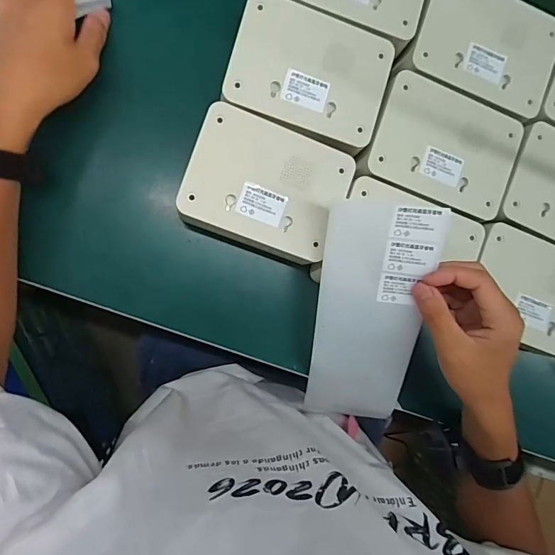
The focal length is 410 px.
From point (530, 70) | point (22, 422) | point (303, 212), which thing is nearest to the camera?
point (22, 422)

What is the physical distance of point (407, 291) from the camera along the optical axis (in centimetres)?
35.5

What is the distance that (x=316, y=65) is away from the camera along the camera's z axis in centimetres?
36.1

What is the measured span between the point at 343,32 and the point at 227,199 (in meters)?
0.182

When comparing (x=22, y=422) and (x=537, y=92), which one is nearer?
(x=22, y=422)

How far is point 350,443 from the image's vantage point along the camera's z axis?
42.5cm

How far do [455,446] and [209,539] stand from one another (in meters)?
0.261

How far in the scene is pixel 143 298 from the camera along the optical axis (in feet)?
1.295

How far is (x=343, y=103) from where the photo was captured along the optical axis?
0.367m

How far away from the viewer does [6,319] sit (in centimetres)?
34.2

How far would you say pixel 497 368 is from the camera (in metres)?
0.331

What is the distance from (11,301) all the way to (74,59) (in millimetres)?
206

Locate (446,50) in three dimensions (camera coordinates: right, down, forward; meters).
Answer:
(0.157, -0.211, 0.379)

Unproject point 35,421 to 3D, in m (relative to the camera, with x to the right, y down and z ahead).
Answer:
(-0.178, 0.106, 0.301)

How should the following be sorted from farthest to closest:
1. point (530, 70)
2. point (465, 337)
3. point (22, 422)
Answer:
point (530, 70) → point (465, 337) → point (22, 422)

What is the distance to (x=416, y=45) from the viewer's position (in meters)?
0.377

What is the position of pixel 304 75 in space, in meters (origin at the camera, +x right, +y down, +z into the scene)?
(0.024, -0.178, 0.361)

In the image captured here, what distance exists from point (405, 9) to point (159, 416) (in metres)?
0.449

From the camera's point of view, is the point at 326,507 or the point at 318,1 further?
the point at 318,1

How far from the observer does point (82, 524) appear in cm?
24.6

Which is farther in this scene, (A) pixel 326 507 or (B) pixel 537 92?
(B) pixel 537 92

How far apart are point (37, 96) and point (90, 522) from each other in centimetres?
30.8
